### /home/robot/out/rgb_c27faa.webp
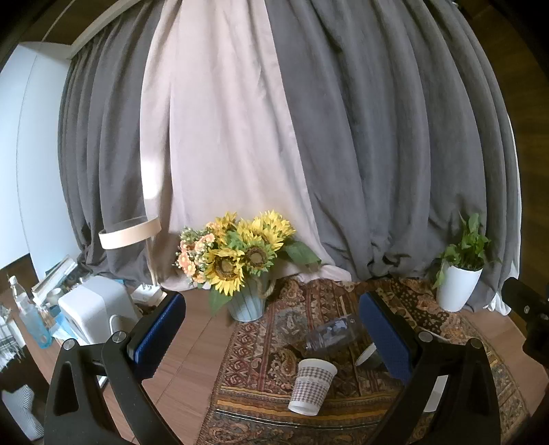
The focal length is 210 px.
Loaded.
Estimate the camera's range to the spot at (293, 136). 549 mm
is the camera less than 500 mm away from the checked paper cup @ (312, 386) yes
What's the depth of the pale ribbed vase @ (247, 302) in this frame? 490 mm
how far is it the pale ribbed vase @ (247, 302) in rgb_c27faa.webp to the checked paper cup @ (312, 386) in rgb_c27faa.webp 265 mm
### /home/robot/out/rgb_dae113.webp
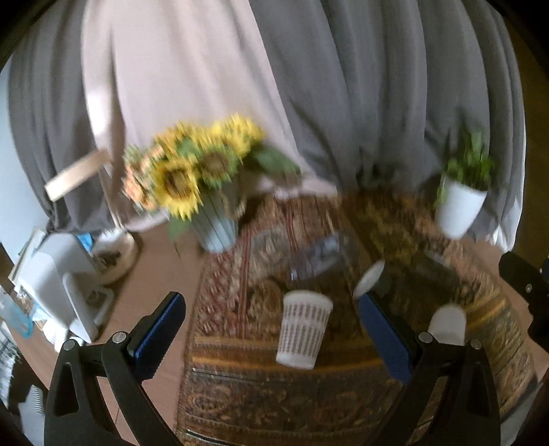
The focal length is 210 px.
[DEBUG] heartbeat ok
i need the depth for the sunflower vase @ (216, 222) 405 mm
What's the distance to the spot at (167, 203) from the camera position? 297 mm
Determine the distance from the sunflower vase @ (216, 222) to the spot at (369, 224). 362 mm
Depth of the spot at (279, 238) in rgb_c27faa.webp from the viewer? 464 mm
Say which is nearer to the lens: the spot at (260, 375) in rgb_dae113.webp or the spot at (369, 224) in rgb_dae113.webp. the spot at (260, 375) in rgb_dae113.webp
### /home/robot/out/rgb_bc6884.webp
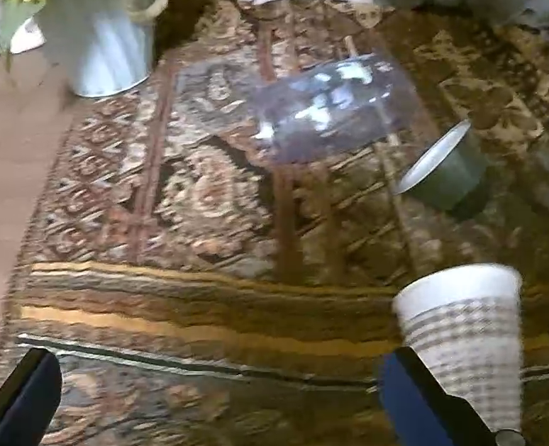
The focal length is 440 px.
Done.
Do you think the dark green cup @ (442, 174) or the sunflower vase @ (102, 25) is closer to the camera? the dark green cup
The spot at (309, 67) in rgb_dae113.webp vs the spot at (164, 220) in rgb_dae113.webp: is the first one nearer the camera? yes
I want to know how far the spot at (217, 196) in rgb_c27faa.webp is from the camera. 549 mm
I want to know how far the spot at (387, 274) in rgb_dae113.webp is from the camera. 295 mm
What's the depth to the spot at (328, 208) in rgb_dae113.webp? 547 mm
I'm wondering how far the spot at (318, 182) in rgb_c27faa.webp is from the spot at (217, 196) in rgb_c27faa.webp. 275 mm
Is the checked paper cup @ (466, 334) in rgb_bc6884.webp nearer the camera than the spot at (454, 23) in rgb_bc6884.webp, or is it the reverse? the checked paper cup @ (466, 334) in rgb_bc6884.webp
